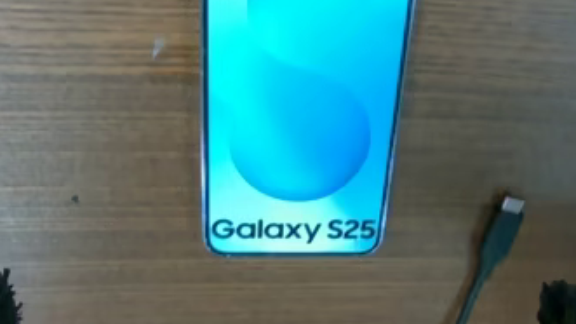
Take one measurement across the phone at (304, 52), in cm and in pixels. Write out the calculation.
Real span: about 7.0 cm
Edges: (204, 52), (406, 52)
Span in the image = 406 - 204 = 202 px
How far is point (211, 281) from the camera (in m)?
0.236
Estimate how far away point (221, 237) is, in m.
0.221
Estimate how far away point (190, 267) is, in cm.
23.2
